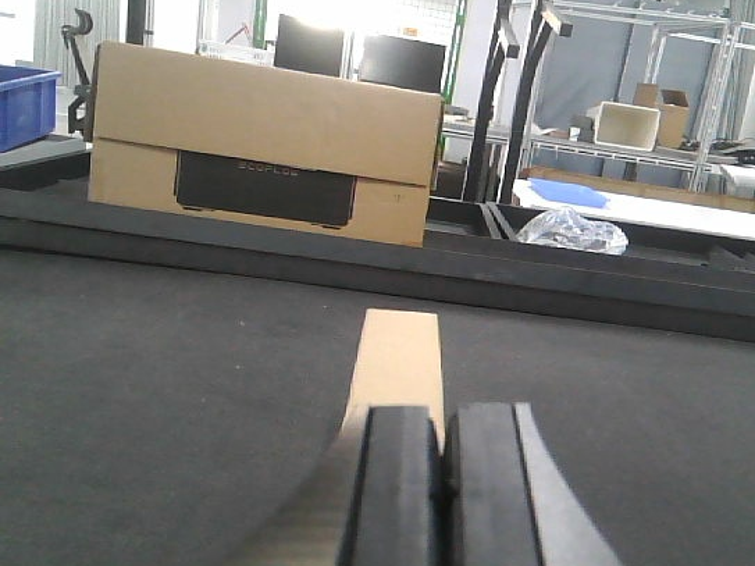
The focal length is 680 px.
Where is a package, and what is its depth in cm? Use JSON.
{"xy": [199, 136], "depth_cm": 95.7}
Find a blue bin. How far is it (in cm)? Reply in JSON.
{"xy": [25, 88], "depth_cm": 174.6}
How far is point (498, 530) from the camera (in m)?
0.088
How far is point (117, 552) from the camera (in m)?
0.445
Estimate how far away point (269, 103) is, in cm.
95.4
